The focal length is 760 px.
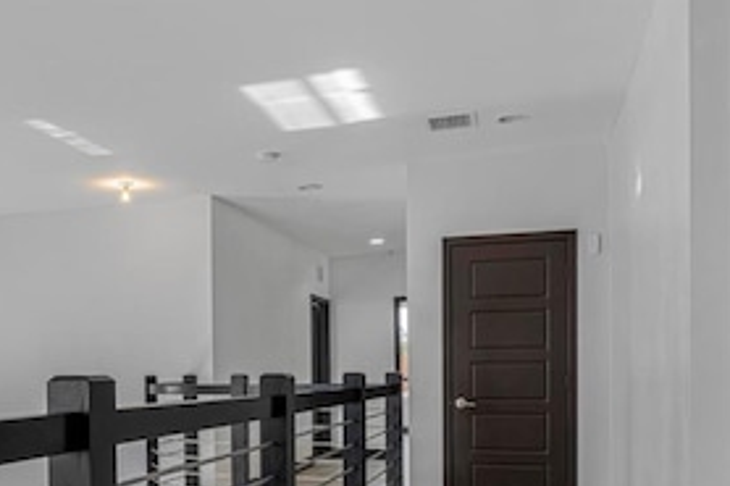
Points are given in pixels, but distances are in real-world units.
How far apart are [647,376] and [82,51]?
2.83 meters

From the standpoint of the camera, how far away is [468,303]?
5190 millimetres

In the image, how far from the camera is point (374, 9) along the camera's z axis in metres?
3.18

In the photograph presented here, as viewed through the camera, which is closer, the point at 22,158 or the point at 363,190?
the point at 22,158

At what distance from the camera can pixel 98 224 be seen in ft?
21.1

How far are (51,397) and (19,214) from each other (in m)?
5.98

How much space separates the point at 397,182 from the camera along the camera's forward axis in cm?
604

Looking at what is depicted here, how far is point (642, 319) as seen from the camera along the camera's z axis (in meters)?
3.62

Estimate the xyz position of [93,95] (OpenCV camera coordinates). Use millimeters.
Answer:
(-1404, -745, 3900)

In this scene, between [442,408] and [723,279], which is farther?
[442,408]

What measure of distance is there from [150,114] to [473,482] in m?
3.03

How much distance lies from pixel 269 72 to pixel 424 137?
1.44m

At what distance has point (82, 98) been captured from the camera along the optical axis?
12.9ft

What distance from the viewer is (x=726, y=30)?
2.68m

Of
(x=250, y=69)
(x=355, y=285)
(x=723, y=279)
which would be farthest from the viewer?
(x=355, y=285)

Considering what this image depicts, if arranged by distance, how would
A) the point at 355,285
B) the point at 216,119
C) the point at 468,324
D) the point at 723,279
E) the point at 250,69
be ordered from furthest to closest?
the point at 355,285
the point at 468,324
the point at 216,119
the point at 250,69
the point at 723,279

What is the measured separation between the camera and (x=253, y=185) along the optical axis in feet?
19.6

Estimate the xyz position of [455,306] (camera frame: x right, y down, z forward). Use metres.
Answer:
(0.57, 0.44, 5.19)

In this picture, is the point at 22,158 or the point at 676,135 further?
the point at 22,158

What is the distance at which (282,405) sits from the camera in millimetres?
2050

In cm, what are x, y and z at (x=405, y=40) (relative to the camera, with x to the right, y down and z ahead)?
(14, -83, 350)

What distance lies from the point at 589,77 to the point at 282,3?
1.70m

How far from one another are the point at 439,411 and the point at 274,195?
232cm
